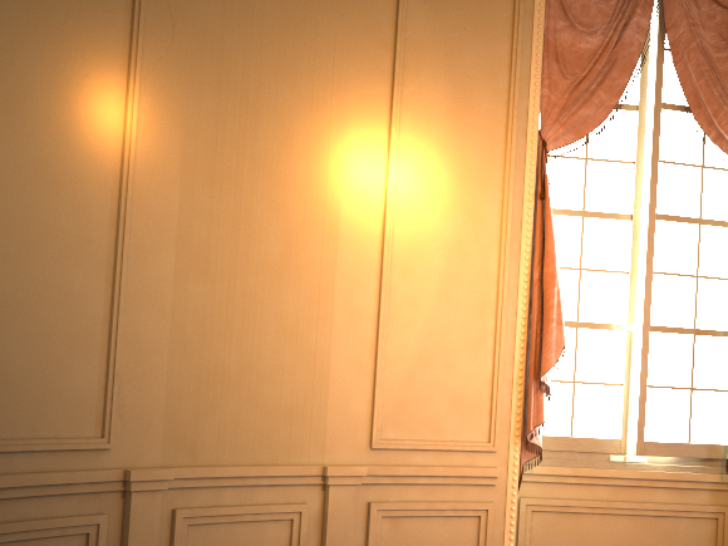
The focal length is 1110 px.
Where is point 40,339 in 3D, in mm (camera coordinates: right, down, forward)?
(-1225, 261, 4473)

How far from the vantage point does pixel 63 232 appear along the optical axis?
456cm

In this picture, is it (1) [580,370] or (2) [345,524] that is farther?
(1) [580,370]

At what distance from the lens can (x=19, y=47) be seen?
4.41 metres

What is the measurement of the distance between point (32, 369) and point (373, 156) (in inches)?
78.2

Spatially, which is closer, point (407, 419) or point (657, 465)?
point (407, 419)

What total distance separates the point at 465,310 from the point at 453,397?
451 millimetres

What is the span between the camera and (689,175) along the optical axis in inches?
240

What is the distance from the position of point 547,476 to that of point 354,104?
224cm

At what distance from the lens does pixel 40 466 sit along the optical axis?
4461mm

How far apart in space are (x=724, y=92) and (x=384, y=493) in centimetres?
286

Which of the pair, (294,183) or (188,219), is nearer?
(188,219)

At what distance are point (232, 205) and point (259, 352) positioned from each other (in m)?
0.68

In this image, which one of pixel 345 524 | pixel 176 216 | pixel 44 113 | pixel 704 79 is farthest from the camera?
pixel 704 79

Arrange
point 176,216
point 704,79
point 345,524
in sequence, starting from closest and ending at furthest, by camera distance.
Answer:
1. point 176,216
2. point 345,524
3. point 704,79

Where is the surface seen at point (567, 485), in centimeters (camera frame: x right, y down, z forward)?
(112, 117, 601)

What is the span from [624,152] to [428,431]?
1945 millimetres

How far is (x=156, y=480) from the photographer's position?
4.77 m

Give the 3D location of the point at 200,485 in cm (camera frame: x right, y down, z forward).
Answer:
(-71, 93, 498)

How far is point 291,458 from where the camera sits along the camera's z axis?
5297mm

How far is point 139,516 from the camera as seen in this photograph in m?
4.75

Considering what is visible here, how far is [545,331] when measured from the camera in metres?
5.69

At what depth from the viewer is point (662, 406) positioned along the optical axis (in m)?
5.96
